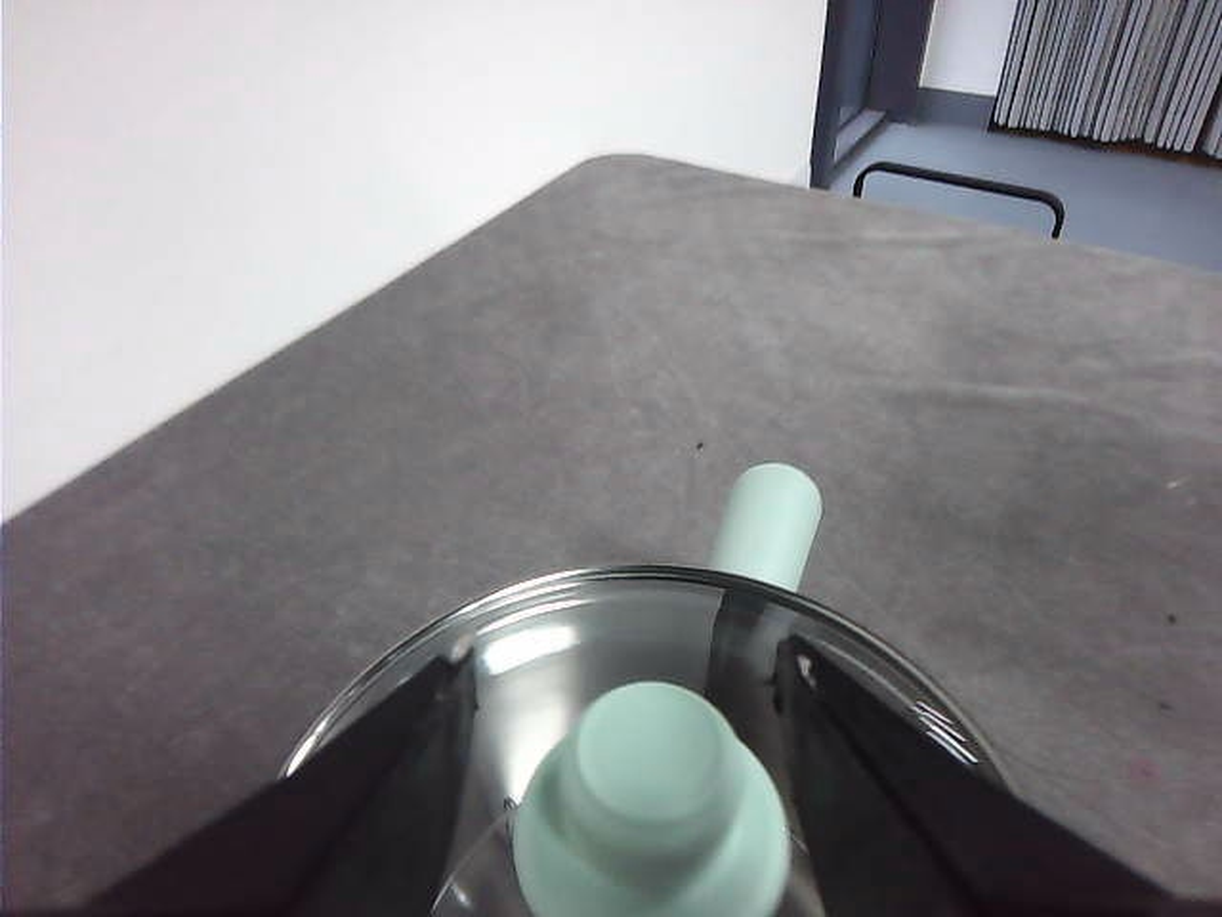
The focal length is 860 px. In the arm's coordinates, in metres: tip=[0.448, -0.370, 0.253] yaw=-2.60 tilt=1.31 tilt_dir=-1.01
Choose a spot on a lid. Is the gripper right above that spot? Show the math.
Lid: pixel (650, 795)
Spot straight below the gripper: (646, 791)
Gap right in the image ~ 0.001 m
Gap up in the image ~ -0.001 m
Image right, in the arm's axes = (cos(yaw), sin(yaw)) = (cos(-2.60), sin(-2.60)) = (-0.857, -0.516)
Image up, in the arm's axes = (-sin(yaw), cos(yaw)) = (0.516, -0.857)
Move = gap right * image right + gap up * image up = 0.001 * (-0.857, -0.516) + (-0.001) * (0.516, -0.857) = (-0.001, 0.000) m
New position = tip + move = (0.448, -0.370) + (-0.001, 0.000) = (0.447, -0.370) m
Distance to move = sqrt((-0.001)**2 + 0.000**2) = 0.001 m
Lined up (within 0.02 m)? 0.001 < 0.02, so yes
